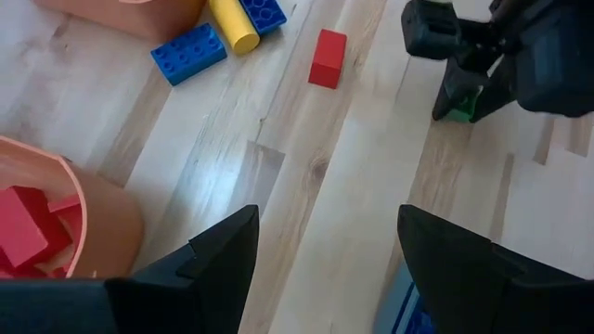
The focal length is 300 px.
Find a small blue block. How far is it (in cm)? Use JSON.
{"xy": [184, 56], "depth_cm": 28.7}
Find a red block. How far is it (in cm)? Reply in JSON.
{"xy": [329, 57], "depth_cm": 30.0}
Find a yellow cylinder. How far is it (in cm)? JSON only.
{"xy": [238, 32], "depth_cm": 28.7}
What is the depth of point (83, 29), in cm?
30.4
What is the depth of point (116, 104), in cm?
29.4
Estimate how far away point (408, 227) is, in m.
0.10
